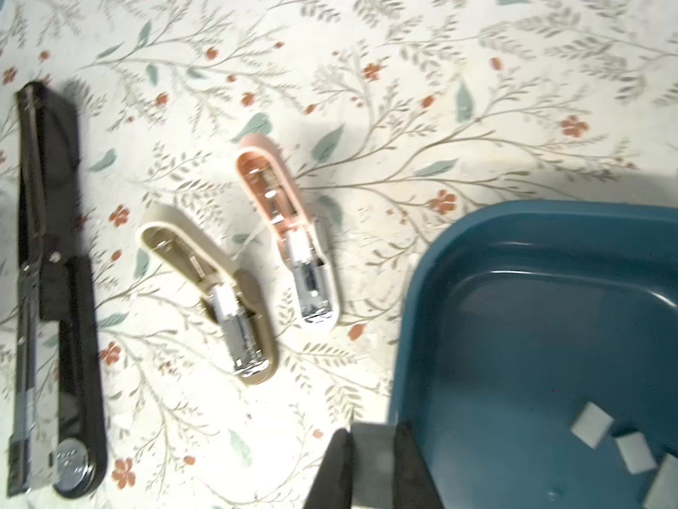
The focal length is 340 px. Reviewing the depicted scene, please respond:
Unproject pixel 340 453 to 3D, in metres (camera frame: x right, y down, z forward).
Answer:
(0.001, 0.045, 0.081)

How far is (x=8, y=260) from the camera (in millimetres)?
303

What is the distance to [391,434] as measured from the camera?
9.1 cm

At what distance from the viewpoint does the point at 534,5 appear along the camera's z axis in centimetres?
21.5

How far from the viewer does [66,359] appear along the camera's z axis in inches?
9.89

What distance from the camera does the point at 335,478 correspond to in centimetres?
7.3

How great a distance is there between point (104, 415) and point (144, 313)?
0.068m

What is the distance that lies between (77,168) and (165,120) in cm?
8.4

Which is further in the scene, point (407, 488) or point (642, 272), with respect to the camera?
point (642, 272)

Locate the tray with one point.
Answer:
(587,212)

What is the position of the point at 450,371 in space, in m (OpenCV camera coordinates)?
(0.063, 0.062, 0.184)

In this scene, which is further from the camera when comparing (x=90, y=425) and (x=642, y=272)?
(x=90, y=425)

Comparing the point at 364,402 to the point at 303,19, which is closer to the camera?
the point at 364,402

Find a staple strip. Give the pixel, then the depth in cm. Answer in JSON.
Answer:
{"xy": [371, 465], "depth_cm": 8.9}

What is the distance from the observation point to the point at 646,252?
14.1 cm

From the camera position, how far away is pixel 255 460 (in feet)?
0.693

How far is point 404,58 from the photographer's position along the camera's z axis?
0.235 m

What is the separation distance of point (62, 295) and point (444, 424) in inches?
10.59

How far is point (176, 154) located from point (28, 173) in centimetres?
10.5
